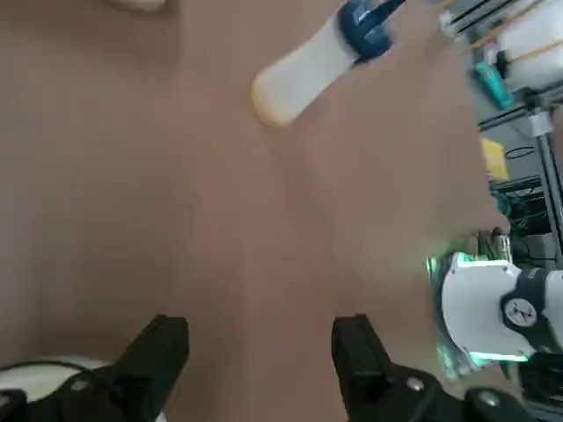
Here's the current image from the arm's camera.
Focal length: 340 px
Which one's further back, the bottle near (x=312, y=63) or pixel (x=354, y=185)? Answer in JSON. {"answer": "pixel (x=354, y=185)"}
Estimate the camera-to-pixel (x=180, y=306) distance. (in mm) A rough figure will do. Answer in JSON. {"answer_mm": 318}
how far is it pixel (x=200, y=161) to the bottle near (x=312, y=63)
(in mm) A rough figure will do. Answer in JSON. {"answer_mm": 156}
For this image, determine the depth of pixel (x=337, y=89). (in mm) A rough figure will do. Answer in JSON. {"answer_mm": 516}
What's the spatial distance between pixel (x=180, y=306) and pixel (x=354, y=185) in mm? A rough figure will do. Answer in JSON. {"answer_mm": 296}
